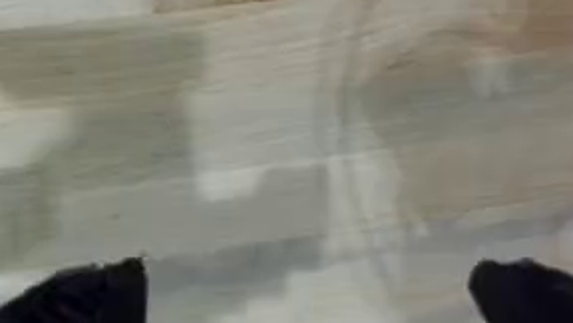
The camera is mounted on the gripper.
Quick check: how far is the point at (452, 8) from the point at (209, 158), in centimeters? 16.8 cm
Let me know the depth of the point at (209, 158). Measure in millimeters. 419 mm
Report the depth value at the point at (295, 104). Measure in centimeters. 43.3 cm
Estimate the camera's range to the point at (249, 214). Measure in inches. 16.9 in
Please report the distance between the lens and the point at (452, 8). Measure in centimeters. 46.0 cm
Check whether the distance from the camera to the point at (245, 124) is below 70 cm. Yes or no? yes
